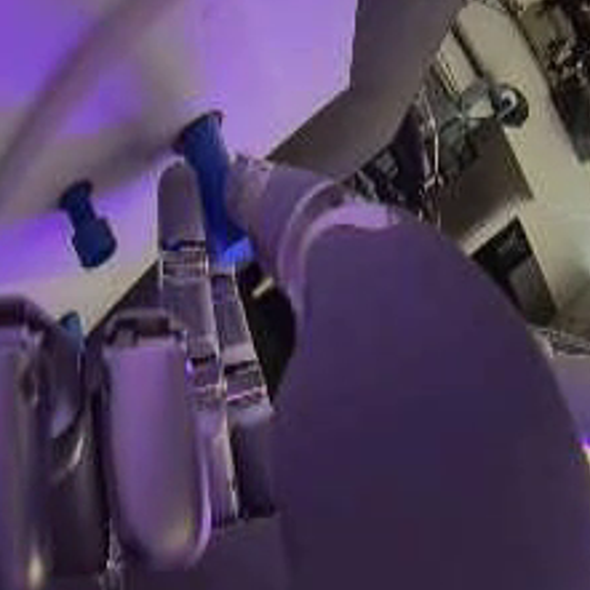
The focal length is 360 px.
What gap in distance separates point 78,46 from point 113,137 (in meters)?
0.032

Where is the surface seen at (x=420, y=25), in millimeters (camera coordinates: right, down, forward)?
(83, -145, 207)

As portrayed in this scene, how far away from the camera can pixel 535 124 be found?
2.365 m

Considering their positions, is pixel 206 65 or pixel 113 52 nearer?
pixel 113 52

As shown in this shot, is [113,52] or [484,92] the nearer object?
[113,52]

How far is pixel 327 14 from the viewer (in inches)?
5.07

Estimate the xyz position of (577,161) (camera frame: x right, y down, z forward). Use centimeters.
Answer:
(233.7, -90.3, 235.1)

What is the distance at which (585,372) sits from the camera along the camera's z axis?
0.350m

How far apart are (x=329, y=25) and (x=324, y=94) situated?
0.065m

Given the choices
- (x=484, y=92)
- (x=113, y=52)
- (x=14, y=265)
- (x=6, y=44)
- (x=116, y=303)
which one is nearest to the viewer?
(x=6, y=44)

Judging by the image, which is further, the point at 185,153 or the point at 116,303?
the point at 116,303

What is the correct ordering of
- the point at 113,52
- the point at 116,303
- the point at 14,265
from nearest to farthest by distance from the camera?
the point at 113,52, the point at 14,265, the point at 116,303

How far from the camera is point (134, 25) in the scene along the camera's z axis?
0.071 metres

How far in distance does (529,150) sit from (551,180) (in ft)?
0.900

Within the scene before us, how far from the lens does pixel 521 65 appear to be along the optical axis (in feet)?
7.502

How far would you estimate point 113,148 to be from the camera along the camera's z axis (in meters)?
0.099

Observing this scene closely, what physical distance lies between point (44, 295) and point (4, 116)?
92 millimetres

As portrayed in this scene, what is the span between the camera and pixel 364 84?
9.32 inches

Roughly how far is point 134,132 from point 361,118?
257mm

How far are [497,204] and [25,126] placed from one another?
1588 mm

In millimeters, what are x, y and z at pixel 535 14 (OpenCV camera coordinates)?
(1761, -1676, 1997)

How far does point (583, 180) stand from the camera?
2.369 m

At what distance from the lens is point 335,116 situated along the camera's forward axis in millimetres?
253
